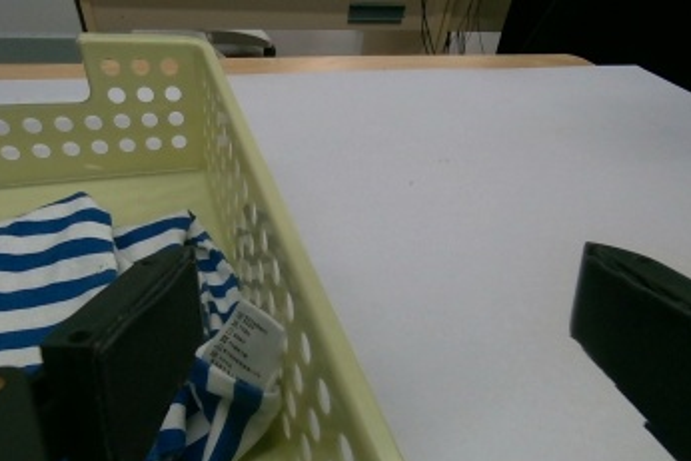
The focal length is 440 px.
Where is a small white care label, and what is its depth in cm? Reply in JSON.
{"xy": [244, 352], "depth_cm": 14.5}
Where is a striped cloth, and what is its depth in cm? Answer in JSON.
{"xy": [8, 278], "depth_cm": 17.6}
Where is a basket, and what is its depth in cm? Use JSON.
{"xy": [150, 146], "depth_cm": 26.7}
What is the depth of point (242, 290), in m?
0.20
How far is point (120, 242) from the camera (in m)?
0.21
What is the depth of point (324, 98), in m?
0.40
